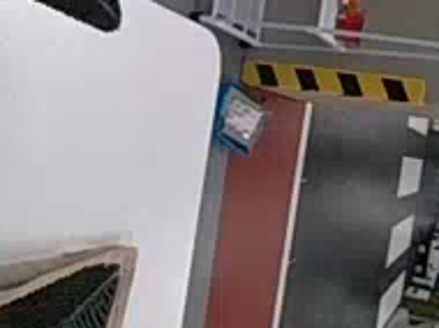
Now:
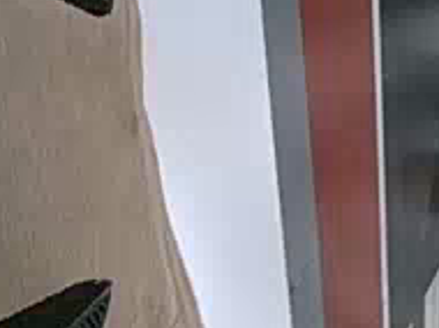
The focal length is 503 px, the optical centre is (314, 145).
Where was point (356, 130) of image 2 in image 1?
[253, 314]
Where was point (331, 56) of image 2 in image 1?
[243, 240]
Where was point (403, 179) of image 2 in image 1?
out of view
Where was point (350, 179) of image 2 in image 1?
out of view
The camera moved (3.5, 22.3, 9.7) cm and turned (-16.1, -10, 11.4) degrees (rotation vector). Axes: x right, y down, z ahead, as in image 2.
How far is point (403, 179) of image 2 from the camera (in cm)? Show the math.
Match in image 1: out of view, so can't triangulate
Depth ≈ 366.9 cm
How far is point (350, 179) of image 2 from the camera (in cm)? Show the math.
Match in image 1: out of view, so can't triangulate
Depth ≈ 285.2 cm
